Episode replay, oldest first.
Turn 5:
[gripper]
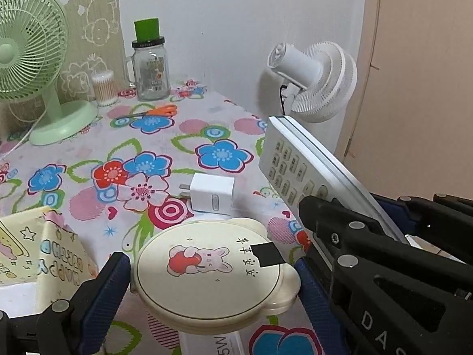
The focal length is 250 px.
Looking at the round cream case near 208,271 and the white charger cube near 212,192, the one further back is the white charger cube.
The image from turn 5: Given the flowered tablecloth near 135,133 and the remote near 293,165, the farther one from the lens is the flowered tablecloth.
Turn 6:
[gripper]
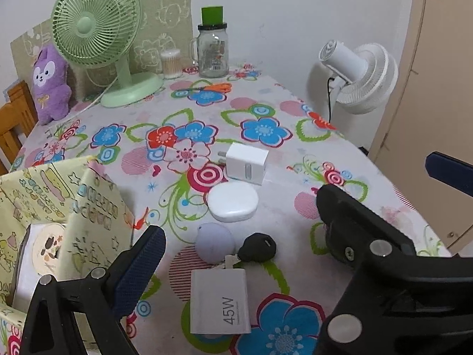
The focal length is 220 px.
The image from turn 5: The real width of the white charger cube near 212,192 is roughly 4.5 cm.
